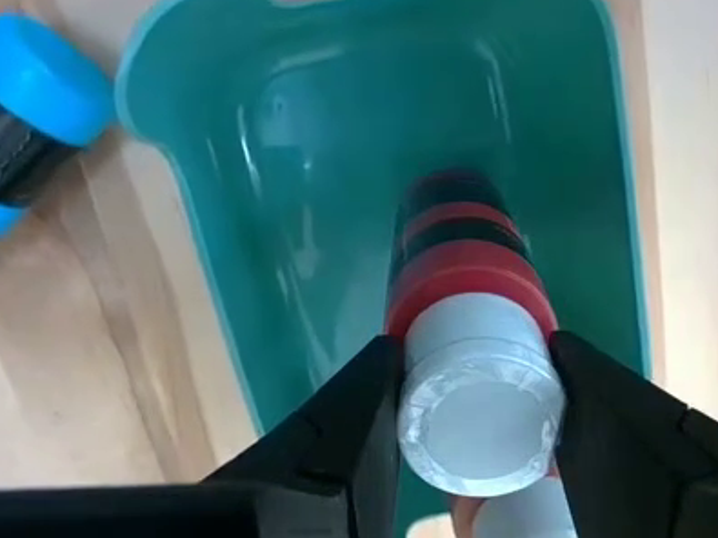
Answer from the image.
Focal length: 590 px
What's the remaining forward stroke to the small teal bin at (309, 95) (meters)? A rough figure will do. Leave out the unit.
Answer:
0.09
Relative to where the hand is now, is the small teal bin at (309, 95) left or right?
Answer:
left
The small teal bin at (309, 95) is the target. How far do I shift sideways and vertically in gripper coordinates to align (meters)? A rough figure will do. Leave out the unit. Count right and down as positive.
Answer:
-0.05, -0.04
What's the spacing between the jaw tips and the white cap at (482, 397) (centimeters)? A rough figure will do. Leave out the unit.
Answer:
2
